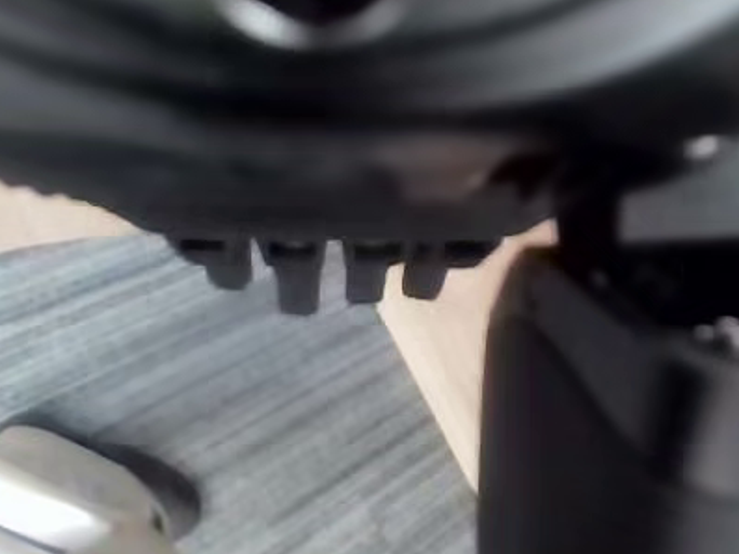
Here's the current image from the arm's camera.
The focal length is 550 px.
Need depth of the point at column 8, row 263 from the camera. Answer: Around 50.5 centimeters.
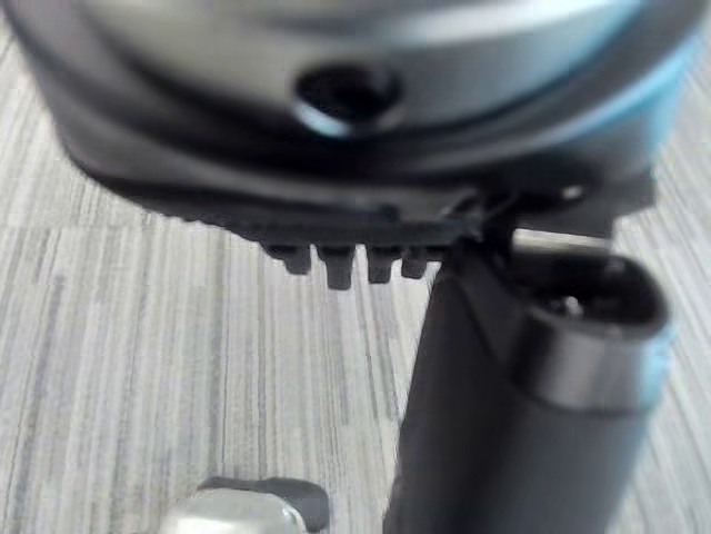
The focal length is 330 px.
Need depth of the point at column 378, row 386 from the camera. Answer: Around 57.4 centimeters.
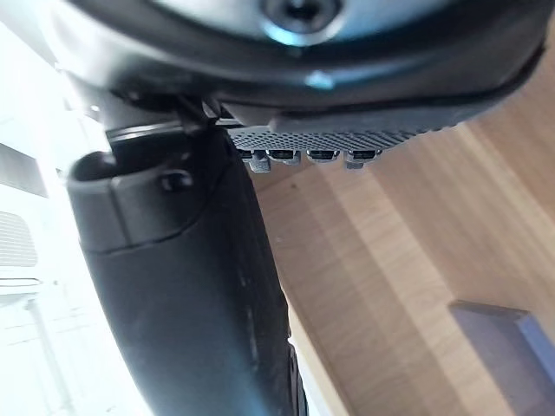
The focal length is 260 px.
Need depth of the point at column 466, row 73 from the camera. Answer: Around 4.7 centimeters.
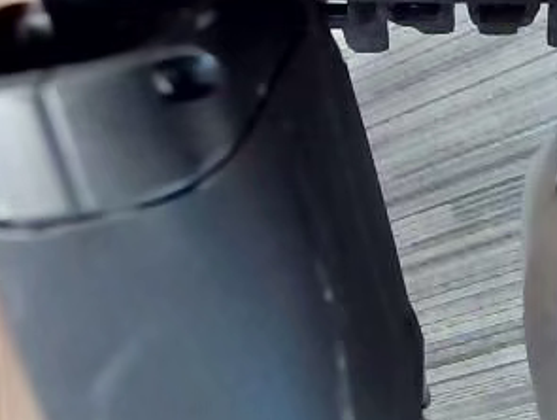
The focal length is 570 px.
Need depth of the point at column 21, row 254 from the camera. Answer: Around 4.5 centimeters.
